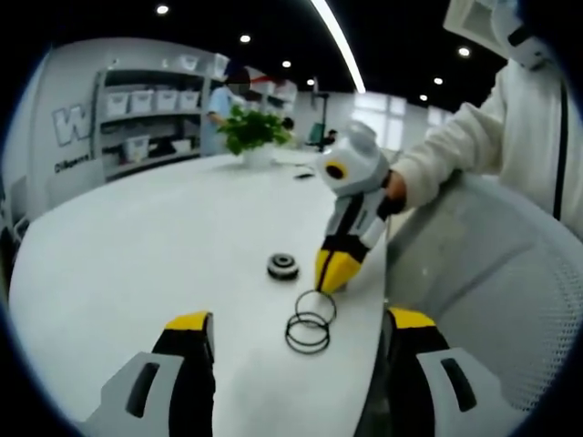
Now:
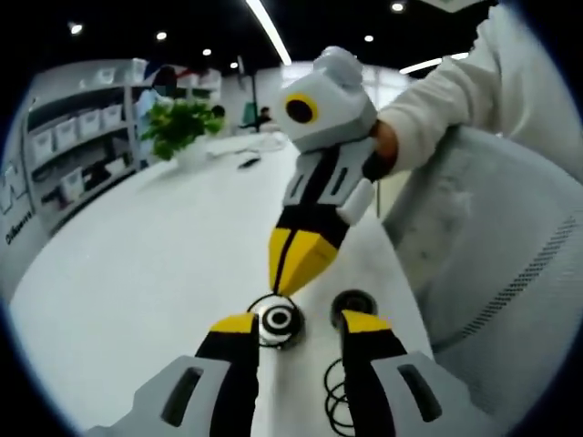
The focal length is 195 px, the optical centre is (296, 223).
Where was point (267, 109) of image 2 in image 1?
[334, 132]
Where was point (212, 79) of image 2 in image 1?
[288, 91]
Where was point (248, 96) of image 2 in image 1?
[318, 117]
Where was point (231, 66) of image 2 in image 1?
[308, 82]
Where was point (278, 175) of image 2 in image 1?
[324, 191]
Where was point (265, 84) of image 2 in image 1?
[336, 108]
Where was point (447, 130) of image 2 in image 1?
[451, 175]
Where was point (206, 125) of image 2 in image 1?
[275, 135]
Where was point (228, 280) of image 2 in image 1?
[262, 243]
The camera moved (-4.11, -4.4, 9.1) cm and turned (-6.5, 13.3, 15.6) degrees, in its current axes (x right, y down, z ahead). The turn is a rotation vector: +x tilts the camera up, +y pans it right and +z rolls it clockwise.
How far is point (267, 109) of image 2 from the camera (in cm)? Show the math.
In image 1: (334, 132)
Lens distortion: too large to triangulate
Estimated depth ≈ 415.5 cm
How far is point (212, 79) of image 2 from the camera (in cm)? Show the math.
In image 1: (288, 91)
Lens distortion: too large to triangulate
Estimated depth ≈ 310.6 cm
